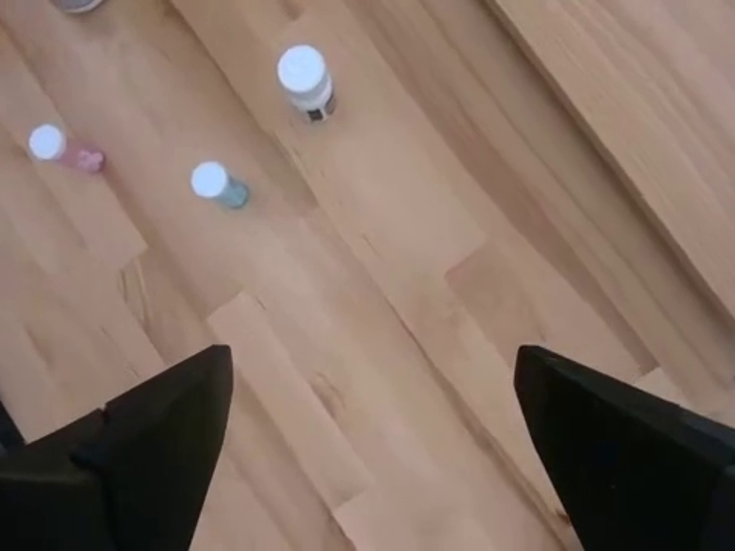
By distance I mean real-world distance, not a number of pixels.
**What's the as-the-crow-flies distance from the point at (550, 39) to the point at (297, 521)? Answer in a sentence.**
The point at (550, 39) and the point at (297, 521) sit about 0.414 m from each other.

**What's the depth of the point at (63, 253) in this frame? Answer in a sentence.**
In this image, the depth of the point at (63, 253) is roughly 0.416 m.

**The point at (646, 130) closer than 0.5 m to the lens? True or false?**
true

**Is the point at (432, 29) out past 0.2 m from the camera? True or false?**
true

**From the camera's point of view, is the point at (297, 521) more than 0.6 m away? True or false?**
false

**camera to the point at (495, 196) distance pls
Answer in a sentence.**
The distance from the camera to the point at (495, 196) comes out to 0.400 m.

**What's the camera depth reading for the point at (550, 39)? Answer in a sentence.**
In this image, the depth of the point at (550, 39) is roughly 0.358 m.

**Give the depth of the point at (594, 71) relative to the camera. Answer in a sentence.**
The point at (594, 71) sits 0.356 m from the camera.

